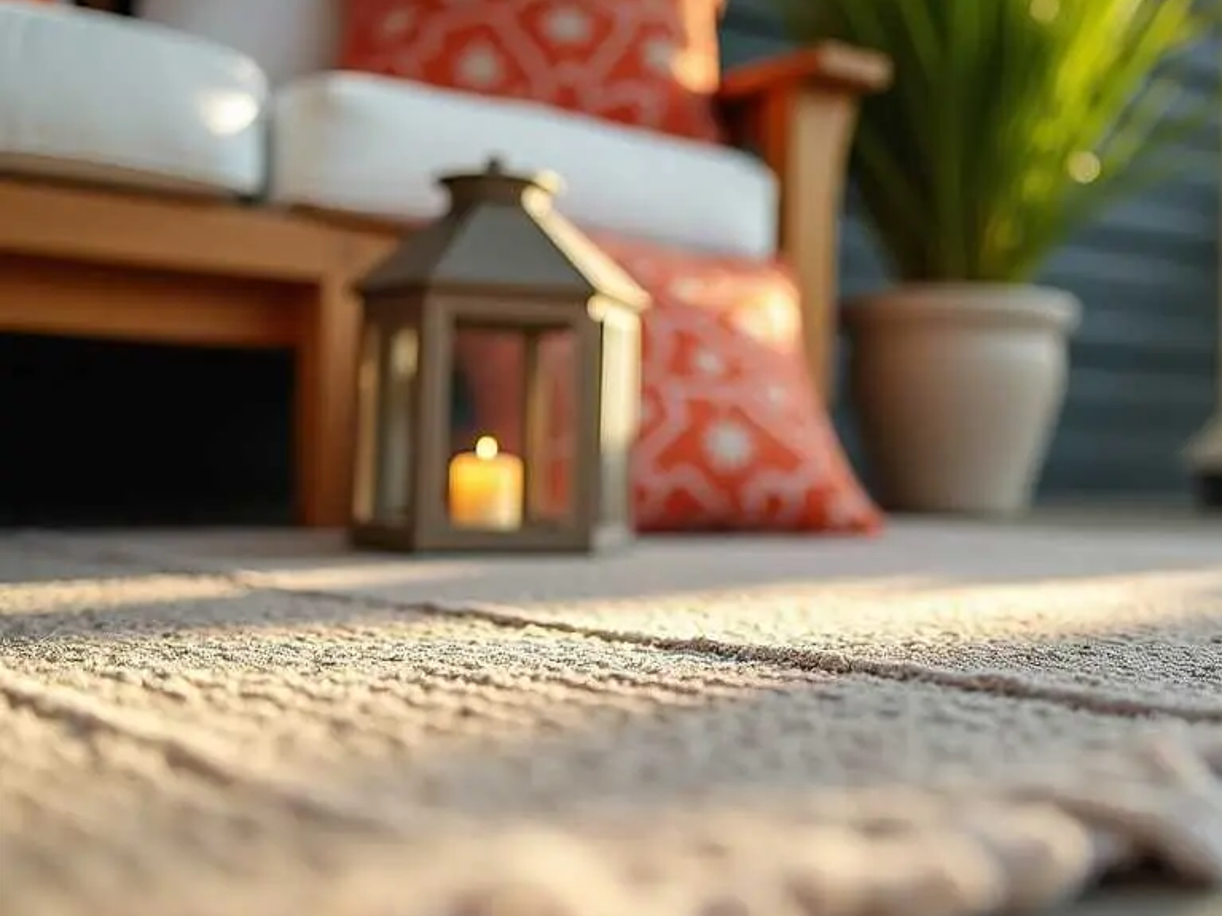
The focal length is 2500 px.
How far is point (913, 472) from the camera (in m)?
3.489
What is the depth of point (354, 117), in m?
2.583
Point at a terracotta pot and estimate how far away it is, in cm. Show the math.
Position in the image: (959, 391)
Edges: (929, 512), (987, 284)
Size in the image = sqrt((987 - 929)^2 + (512 - 284)^2) = 235 px
Physical size ≈ 32.5 cm
Depth = focal length * physical size / size in the image = 2500 * 32.5 / 235 = 345.7 cm
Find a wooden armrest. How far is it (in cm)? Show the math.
Position in the image: (808, 164)
Edges: (802, 50), (821, 392)
Size in the image = sqrt((821 - 802)^2 + (392 - 50)^2) = 343 px
Physical size ≈ 41.4 cm
Depth = focal length * physical size / size in the image = 2500 * 41.4 / 343 = 301.7 cm
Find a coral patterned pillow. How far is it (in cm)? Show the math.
Position in the image: (706, 403)
Edges: (472, 335), (880, 518)
Size in the image = sqrt((880 - 472)^2 + (518 - 335)^2) = 447 px
Physical size ≈ 47.1 cm
Depth = focal length * physical size / size in the image = 2500 * 47.1 / 447 = 263.4 cm
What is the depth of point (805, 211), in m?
3.008
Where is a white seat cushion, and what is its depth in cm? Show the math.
Position in the image: (467, 131)
Edges: (276, 126), (775, 199)
Size in the image = sqrt((775 - 276)^2 + (199 - 126)^2) = 504 px
Physical size ≈ 53.9 cm
Depth = focal length * physical size / size in the image = 2500 * 53.9 / 504 = 267.4 cm
